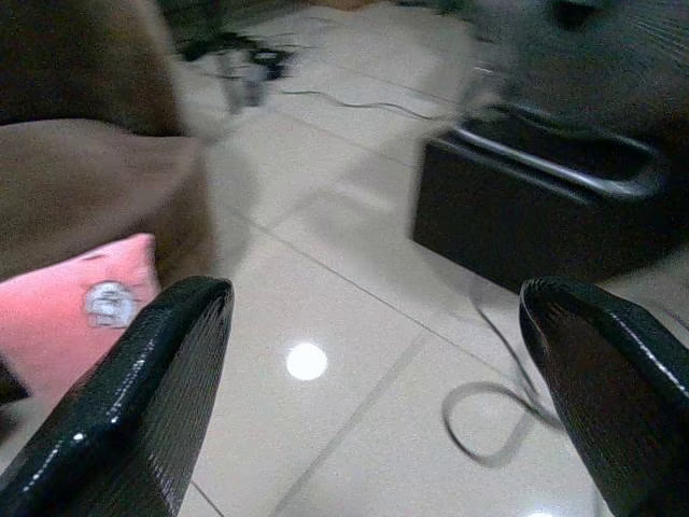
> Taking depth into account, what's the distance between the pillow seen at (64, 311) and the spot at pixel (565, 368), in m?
About 0.742 m, straight-line.
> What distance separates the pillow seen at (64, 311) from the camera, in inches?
Somewhere near 26.0 in.
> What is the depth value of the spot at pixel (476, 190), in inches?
Estimated at 39.1 in.
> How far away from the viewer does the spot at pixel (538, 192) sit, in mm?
Close to 893 mm.
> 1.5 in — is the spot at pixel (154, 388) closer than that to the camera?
No
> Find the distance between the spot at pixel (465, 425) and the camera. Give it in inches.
Roughly 33.4 in from the viewpoint.
